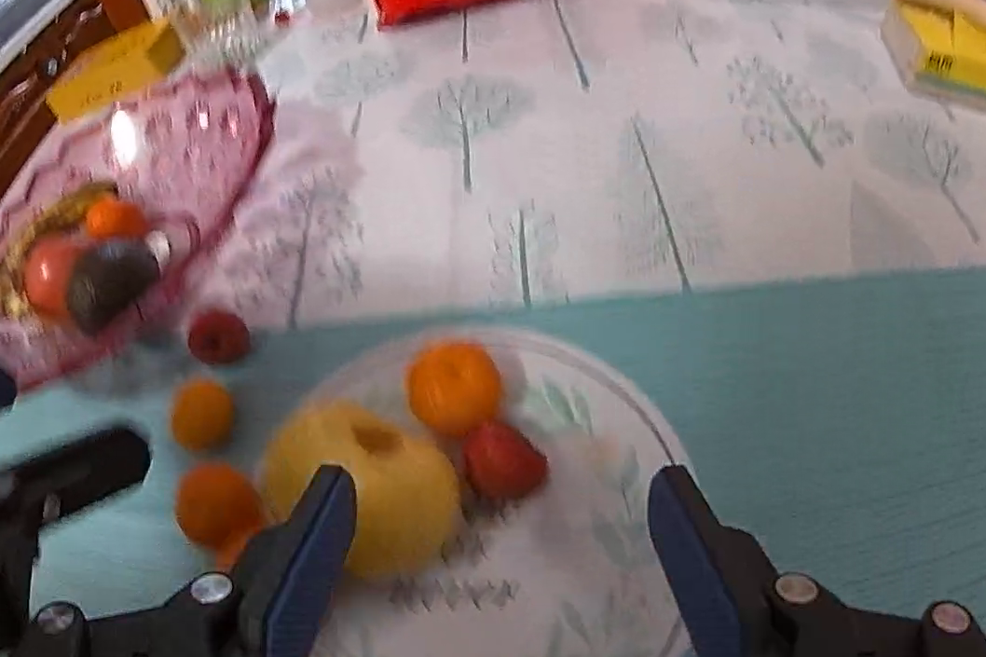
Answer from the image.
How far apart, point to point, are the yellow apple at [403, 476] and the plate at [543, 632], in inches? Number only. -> 3.3
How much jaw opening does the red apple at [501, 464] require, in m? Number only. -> 0.033
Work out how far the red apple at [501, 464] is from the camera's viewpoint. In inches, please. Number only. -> 8.3
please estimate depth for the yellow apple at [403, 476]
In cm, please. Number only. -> 18.7
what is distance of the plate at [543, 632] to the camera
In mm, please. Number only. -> 199
